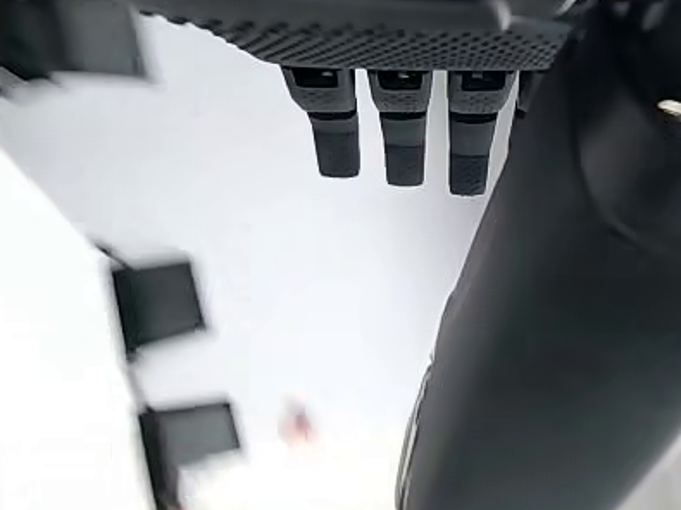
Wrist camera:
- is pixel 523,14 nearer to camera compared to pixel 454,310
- yes
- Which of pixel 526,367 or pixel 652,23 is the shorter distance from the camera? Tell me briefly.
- Between pixel 526,367 and pixel 652,23, the lens is nearest to pixel 652,23.
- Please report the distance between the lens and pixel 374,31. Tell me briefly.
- The camera sees pixel 374,31 at a depth of 2.4 inches.
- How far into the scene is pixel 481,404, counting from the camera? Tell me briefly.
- Relative to the camera, pixel 481,404 sits at a depth of 2.6 inches.
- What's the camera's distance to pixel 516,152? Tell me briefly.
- In camera coordinates, pixel 516,152 has a depth of 2.2 inches.
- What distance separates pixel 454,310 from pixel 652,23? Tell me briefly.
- The direct distance between pixel 454,310 and pixel 652,23 works out to 1.7 inches.
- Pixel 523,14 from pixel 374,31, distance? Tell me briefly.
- The distance separating pixel 523,14 and pixel 374,31 is roughly 0.8 inches.
